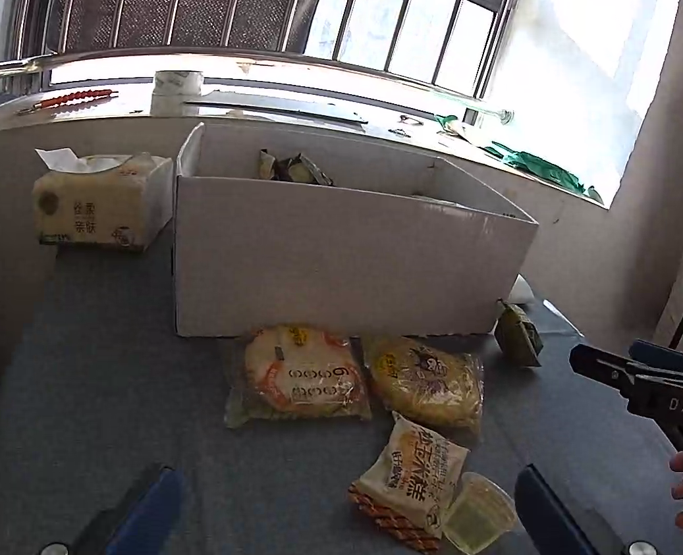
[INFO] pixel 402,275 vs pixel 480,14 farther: pixel 480,14
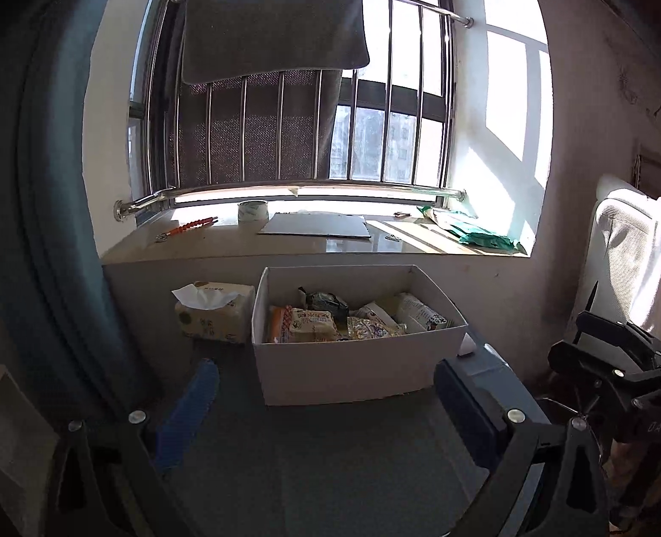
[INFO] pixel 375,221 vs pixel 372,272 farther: pixel 375,221
